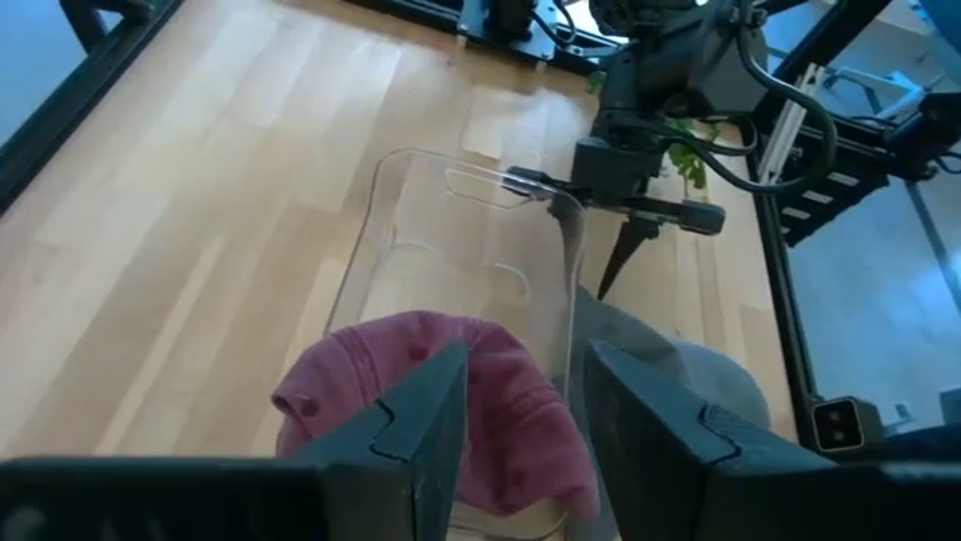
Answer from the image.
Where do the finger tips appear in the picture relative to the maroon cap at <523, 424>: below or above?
above
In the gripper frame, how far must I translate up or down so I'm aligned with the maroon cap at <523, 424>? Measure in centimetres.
11.4 down
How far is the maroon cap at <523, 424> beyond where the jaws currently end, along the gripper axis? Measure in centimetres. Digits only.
12.9
